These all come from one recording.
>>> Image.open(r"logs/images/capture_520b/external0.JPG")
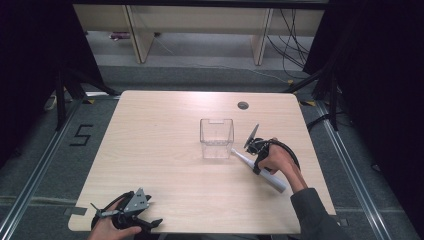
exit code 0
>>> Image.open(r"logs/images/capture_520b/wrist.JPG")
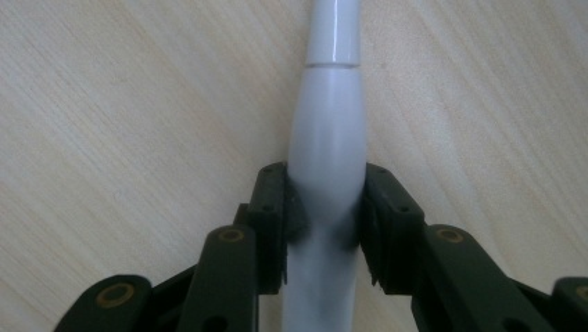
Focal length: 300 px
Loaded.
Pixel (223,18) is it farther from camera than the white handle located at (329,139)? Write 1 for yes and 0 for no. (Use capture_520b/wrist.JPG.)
1
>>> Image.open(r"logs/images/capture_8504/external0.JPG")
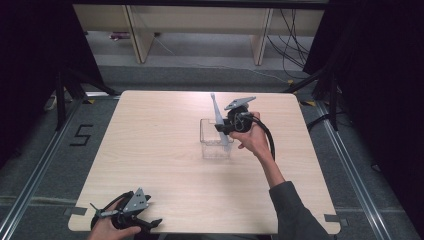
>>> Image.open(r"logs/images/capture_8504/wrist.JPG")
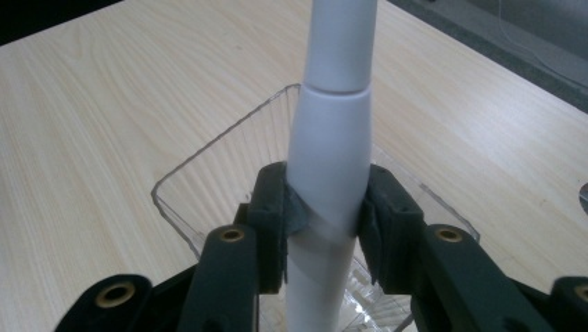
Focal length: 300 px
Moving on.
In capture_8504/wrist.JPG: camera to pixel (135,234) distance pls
about 23.8 centimeters
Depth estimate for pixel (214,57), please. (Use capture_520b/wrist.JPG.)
about 10.2 centimeters
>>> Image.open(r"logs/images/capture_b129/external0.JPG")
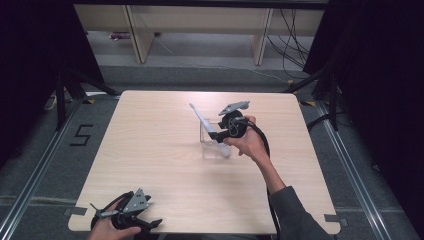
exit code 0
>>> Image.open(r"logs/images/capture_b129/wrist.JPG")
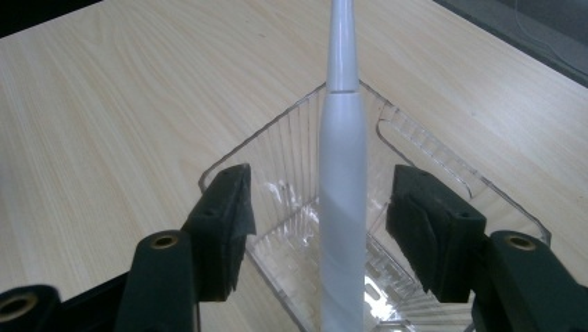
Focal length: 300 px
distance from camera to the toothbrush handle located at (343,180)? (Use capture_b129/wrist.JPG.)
about 13.8 centimeters
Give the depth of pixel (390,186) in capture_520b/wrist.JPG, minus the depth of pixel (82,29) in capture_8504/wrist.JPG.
-30.4 centimeters
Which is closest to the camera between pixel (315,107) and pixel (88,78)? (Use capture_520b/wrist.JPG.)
pixel (315,107)
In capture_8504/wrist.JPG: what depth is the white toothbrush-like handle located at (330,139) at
about 7.7 centimeters
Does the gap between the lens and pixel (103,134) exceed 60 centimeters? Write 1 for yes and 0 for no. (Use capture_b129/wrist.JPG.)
0
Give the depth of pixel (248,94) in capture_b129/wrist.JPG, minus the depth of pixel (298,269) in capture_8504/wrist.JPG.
20.7 centimeters
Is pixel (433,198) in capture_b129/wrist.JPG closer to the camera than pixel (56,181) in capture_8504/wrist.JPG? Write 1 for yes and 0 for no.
1
